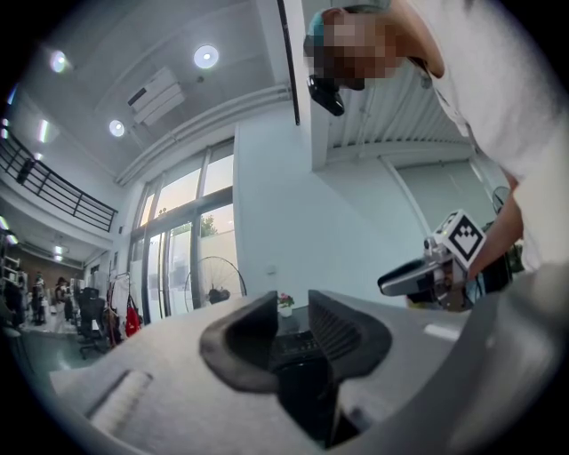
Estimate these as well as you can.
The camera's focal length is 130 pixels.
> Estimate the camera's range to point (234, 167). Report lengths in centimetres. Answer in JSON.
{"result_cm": 195.8}
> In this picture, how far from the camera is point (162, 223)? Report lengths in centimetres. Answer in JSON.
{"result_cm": 216.8}
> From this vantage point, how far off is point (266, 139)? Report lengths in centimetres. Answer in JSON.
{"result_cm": 208.0}
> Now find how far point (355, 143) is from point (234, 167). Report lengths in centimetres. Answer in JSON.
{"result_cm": 185.5}
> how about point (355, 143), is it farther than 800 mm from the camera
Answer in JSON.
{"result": true}
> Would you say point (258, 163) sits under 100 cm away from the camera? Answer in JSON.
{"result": false}
